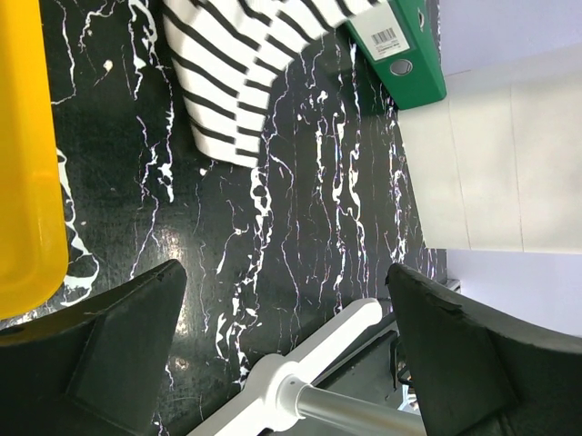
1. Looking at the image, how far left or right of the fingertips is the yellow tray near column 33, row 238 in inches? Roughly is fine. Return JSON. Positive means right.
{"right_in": -4}
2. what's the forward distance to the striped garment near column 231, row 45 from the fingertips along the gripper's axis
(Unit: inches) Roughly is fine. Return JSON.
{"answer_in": 7}
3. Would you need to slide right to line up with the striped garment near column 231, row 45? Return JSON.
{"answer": false}
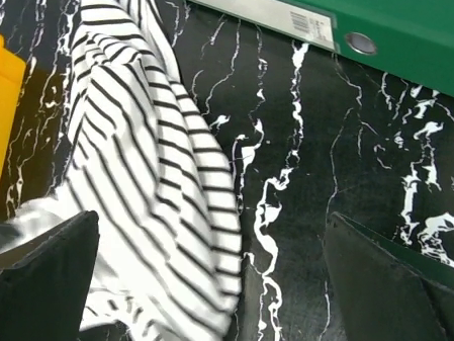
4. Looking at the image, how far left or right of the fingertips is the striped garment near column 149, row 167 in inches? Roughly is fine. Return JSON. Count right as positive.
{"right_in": -2}
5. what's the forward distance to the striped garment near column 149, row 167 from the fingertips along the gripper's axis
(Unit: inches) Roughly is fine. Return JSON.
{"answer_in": 6}
